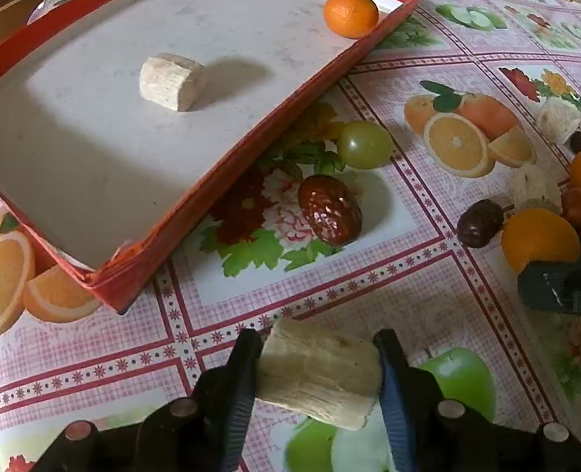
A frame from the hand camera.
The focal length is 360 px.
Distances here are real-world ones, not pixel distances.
The Euclidean distance from the spot at (511,341) to the spot at (334,154) measures 11.8cm.
The distance between the camera and the spot at (334,154) comes out to 16.9cm.
The z-distance from the camera to the spot at (511,341) is 12.8cm.
The camera sees the spot at (304,304) at a depth of 13.2cm.
